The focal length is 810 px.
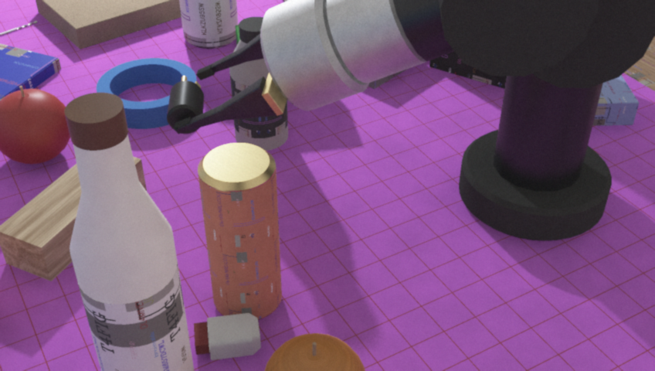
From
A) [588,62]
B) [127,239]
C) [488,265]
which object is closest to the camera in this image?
[127,239]

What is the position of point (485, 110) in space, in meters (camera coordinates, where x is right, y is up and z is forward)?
(0.165, 0.078, 0.844)

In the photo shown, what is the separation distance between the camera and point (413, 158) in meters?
0.778

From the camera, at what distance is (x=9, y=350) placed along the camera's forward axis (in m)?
0.589

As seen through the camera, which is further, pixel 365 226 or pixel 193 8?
pixel 193 8

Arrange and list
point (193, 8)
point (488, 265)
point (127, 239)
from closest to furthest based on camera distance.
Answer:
point (127, 239), point (488, 265), point (193, 8)

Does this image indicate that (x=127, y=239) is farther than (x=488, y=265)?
No

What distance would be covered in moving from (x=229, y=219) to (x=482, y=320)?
0.212m

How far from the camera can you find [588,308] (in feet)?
2.046

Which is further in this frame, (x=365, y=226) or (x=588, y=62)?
(x=365, y=226)

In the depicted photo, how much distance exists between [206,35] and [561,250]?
47.9 centimetres

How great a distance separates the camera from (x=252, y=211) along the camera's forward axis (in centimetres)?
54.2

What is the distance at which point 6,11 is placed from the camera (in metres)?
1.025

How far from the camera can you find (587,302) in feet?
2.061

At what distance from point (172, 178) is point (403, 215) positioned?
0.218 metres

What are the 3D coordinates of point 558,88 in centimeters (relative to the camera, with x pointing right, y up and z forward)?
(17.8, 7.4, 61.9)

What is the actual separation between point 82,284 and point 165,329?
0.060 m

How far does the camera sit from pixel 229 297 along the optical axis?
1.944 ft

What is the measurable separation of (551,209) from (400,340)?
0.174 metres

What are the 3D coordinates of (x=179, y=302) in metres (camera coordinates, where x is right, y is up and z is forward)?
(-0.093, -0.073, 0.504)

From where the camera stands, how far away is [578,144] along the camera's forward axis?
65.9cm

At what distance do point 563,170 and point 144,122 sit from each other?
1.343 ft

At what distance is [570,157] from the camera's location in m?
0.664
